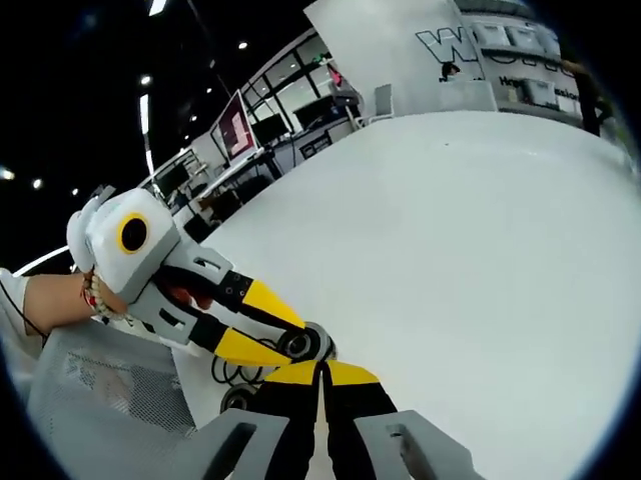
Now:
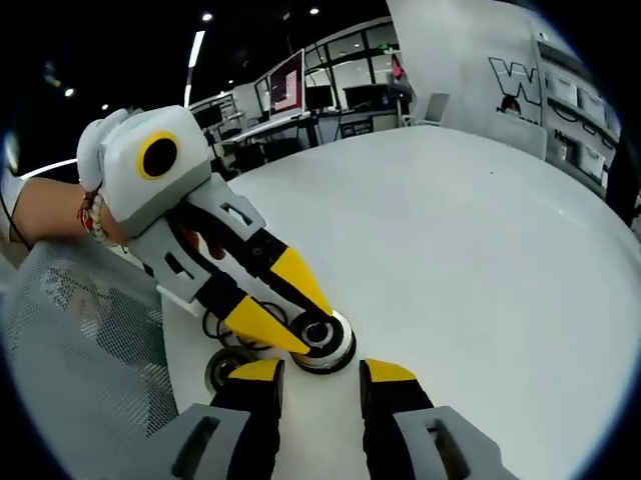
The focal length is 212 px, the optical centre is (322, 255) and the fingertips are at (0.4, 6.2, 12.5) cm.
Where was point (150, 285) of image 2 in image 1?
[161, 348]
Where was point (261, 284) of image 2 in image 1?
[244, 318]
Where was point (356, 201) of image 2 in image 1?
[321, 220]
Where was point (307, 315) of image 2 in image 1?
[289, 334]
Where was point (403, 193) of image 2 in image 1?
[363, 197]
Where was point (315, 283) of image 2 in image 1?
[283, 303]
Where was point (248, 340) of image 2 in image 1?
[251, 375]
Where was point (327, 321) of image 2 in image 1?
[303, 333]
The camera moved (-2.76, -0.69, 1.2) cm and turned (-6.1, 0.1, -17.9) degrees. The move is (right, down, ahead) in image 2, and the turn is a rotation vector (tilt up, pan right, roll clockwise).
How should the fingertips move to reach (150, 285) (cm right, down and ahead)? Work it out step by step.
In image 1: (161, 348)
Lens distortion: too large to triangulate
Estimated depth ~ 21.7 cm
Right of the camera ~ -23.3 cm
Down from the camera ~ 4.0 cm
Offset = (right, down, depth) - fingertips = (-23.3, 4.0, 21.7) - (0.4, 6.2, 12.5) = (-23.7, -2.2, 9.2) cm
Between the fingers? no
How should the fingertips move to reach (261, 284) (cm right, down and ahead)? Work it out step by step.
In image 1: (244, 318)
Lens distortion: too large to triangulate
Estimated depth ~ 19.4 cm
Right of the camera = (x - centre x) * depth / focal length = (261 - 322) * 19.4 / 212 = -5.6 cm
Down from the camera = (y - centre y) * depth / focal length = (284 - 255) * 19.4 / 212 = 2.7 cm
Offset = (right, down, depth) - fingertips = (-5.6, 2.7, 19.4) - (0.4, 6.2, 12.5) = (-6.0, -3.5, 6.9) cm
Between the fingers? no
